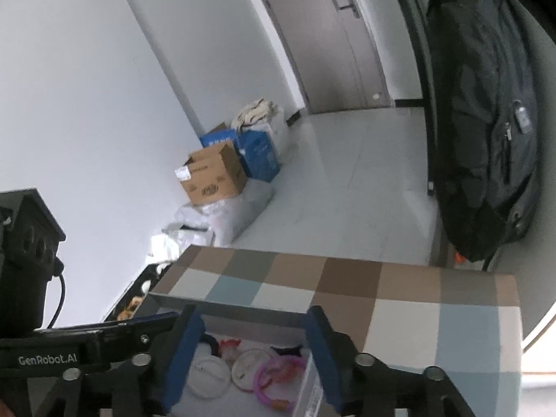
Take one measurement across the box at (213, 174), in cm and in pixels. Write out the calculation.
Real size ≈ 29.9 cm
Edge pixels: (182, 187), (240, 163)
Size in the image = √((240 − 182)² + (187 − 163)²) = 63 px
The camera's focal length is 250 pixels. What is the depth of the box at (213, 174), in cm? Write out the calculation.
Depth = focal length × real size ÷ size in the image = 250 × 29.9 ÷ 63 = 118.7 cm
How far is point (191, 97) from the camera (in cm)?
122.4
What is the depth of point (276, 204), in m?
1.220
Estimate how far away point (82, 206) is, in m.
0.834
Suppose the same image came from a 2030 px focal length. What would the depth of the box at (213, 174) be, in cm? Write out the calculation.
Depth = focal length × real size ÷ size in the image = 2030 × 29.9 ÷ 63 = 963.4 cm
